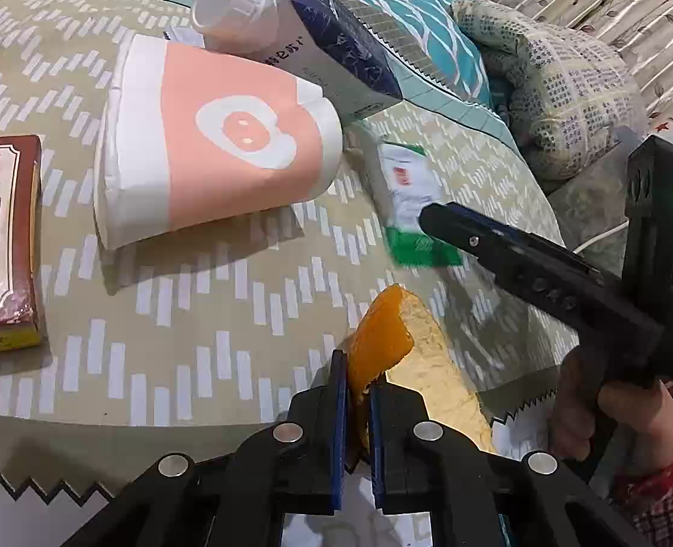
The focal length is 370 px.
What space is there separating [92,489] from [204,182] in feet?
0.298

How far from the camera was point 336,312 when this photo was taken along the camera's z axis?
0.147 metres

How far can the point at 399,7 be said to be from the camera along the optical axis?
48.4 cm

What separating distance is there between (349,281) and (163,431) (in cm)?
9.8

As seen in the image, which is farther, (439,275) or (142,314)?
(439,275)

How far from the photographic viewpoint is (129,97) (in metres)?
0.086

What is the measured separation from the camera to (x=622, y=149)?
465 mm

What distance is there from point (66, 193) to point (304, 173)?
0.283 ft

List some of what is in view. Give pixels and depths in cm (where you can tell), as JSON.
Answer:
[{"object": "curled orange peel", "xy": [413, 357]}, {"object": "grey pillow", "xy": [551, 94], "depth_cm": 49.6}]

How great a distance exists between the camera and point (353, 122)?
0.220 metres

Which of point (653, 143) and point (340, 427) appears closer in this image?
point (340, 427)

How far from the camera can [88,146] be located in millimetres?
113

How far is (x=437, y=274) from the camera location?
20.5cm

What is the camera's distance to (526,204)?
0.368 metres

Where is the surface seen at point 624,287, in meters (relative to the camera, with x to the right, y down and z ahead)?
(0.144, 0.007, 0.143)

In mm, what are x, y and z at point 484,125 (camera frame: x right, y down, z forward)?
(182, -185, 404)

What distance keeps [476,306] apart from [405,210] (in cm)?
7.5

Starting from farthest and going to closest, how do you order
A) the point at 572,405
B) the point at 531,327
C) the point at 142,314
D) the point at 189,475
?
the point at 531,327, the point at 572,405, the point at 142,314, the point at 189,475
